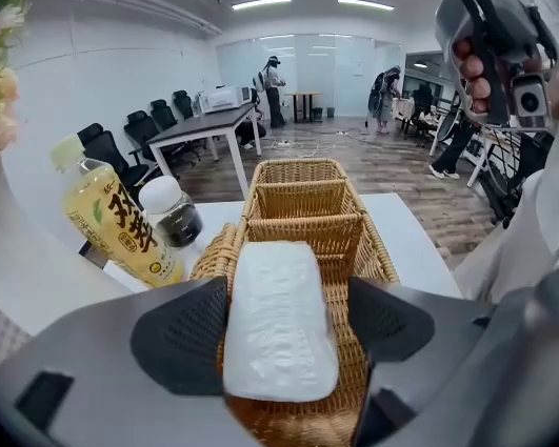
From where the picture was taken, the spot at pixel (211, 187) is about six feet away.
From where the picture was taken, the spot at pixel (306, 65) is about nine feet away.
The distance of the wicker basket @ (305, 191) from the spot at pixel (337, 74) is about sixteen feet.
The range from the camera to the spot at pixel (284, 149) is eight feet.
